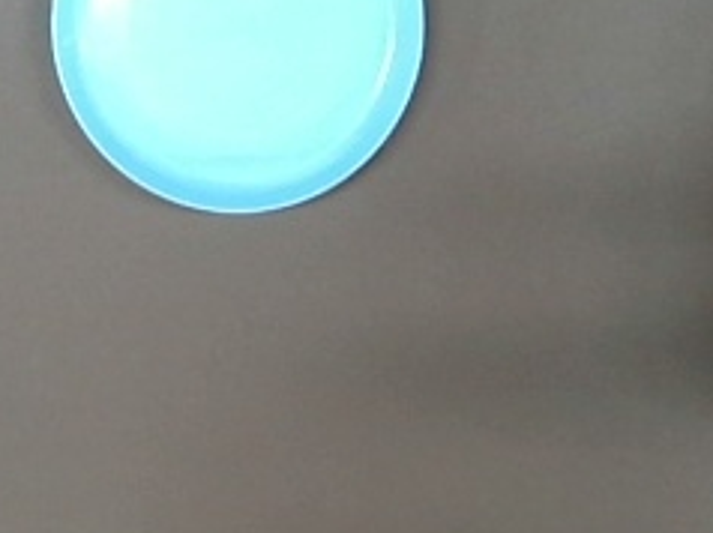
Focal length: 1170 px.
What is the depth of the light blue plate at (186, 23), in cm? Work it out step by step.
Actual size ≈ 18.8 cm
Opposite edges: (52, 23), (423, 23)
Apparent size = 423 - 52 = 371 px
Distance = focal length · actual size / apparent size = 1170 · 18.8 / 371 = 59.3 cm
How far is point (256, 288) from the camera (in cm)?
62.4
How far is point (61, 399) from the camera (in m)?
0.633
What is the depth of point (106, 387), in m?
0.632
